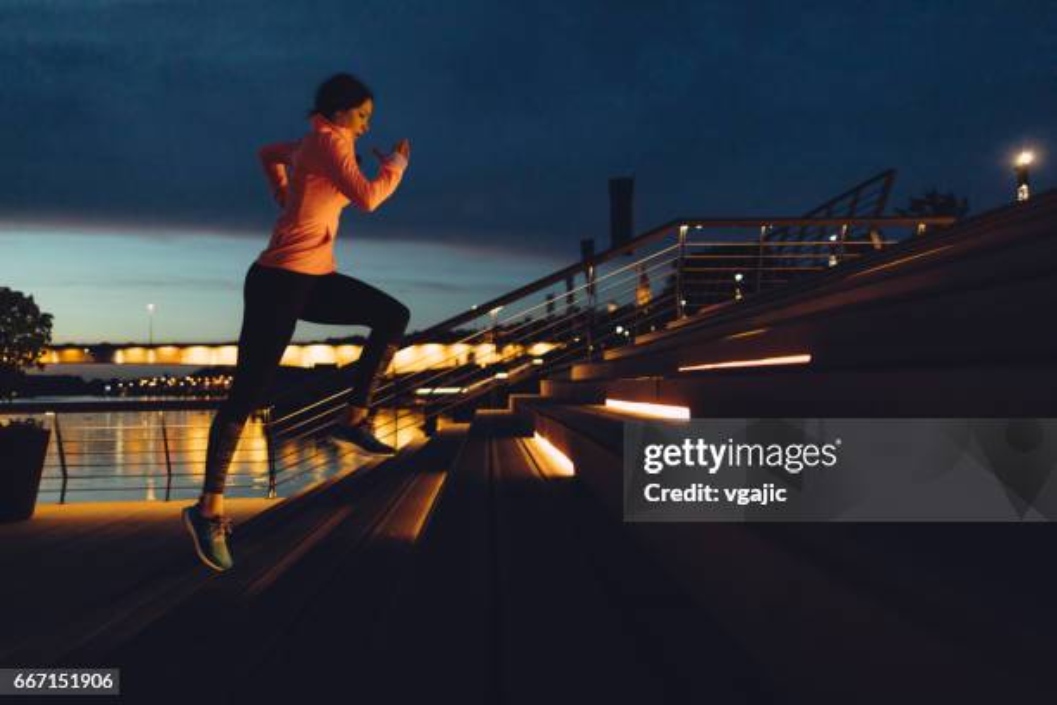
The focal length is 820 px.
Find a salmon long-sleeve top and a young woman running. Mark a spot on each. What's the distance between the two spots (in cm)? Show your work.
Salmon long-sleeve top: pixel (318, 194), depth ≈ 268.7 cm
Young woman running: pixel (304, 289), depth ≈ 267.3 cm
Difference in the image plane ≈ 31.5 cm
Depth difference = 268.7 - 267.3 = 1.4 cm
Distance = sqrt(difference in the image plane^2 + depth difference^2) = sqrt(31.5^2 + 1.4^2) = 31.5 cm
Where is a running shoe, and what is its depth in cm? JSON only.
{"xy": [209, 538], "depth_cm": 271.1}
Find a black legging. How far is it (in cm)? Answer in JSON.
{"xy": [277, 334], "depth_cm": 263.5}
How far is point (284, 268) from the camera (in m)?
2.631
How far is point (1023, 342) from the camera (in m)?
1.886
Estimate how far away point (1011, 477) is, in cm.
157.8
